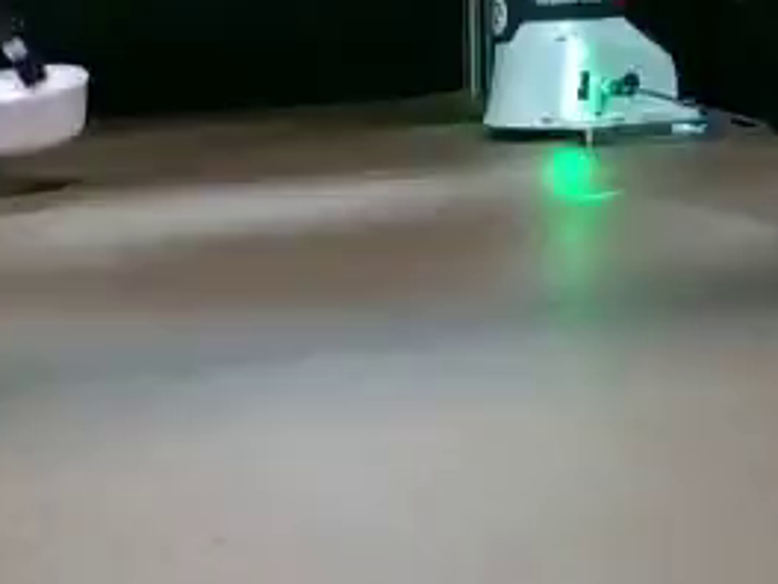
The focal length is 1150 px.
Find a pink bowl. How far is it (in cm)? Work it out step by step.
Position in the image: (4, 116)
Edges: (12, 76), (20, 155)
Size in pixels = sqrt((20 - 12)^2 + (155 - 76)^2) = 79 px
Physical size ≈ 6.0 cm
Depth = focal length * physical size / size in pixels = 1150 * 6.0 / 79 = 87.3 cm
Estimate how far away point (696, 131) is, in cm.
113.2
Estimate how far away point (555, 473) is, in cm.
32.8
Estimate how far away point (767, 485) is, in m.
0.314
